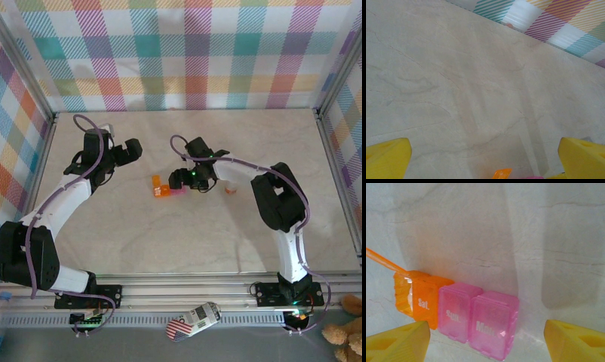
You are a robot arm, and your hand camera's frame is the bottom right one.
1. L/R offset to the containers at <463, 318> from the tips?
Left 1.5 centimetres
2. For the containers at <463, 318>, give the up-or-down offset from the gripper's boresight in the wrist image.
Up 0.3 centimetres
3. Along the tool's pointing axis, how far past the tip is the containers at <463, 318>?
0.6 centimetres
